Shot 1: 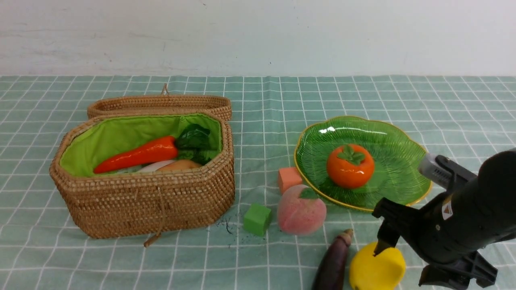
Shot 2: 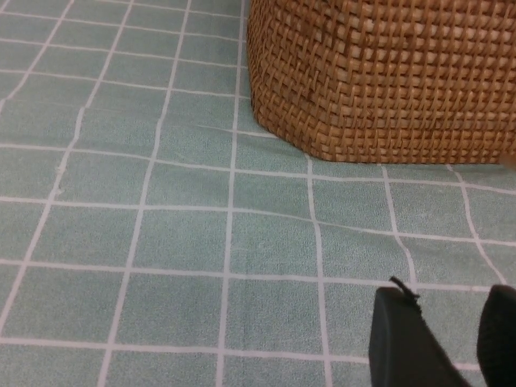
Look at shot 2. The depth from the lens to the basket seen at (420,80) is 267 mm.
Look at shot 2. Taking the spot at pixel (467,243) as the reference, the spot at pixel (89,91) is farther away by 55 mm.
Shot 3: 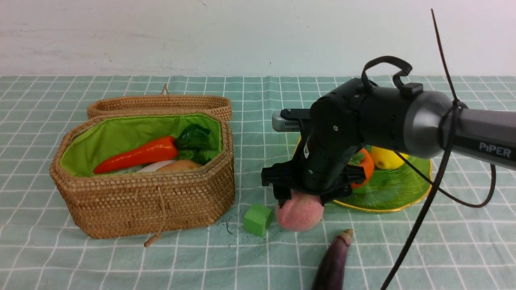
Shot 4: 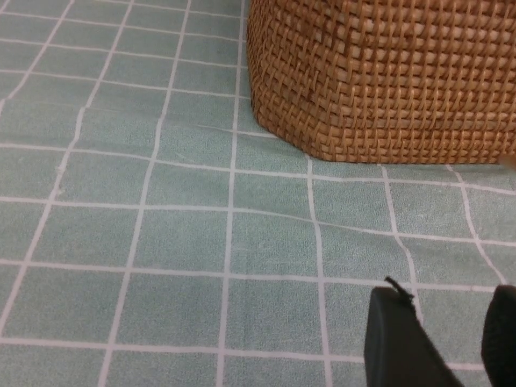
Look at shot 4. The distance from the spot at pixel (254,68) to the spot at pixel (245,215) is 115 mm.
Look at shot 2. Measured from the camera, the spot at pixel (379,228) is 268 mm away.
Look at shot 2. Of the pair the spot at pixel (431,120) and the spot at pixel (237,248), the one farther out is the spot at pixel (431,120).
